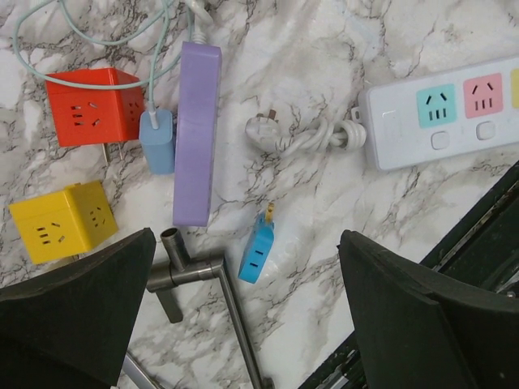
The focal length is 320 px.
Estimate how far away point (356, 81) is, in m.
0.31
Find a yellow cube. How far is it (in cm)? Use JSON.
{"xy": [63, 223], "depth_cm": 27.8}
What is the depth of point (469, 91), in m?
0.28
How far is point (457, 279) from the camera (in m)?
0.35
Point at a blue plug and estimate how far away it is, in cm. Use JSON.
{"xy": [157, 142], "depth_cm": 26.8}
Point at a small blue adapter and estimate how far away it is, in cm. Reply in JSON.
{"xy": [260, 242], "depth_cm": 27.8}
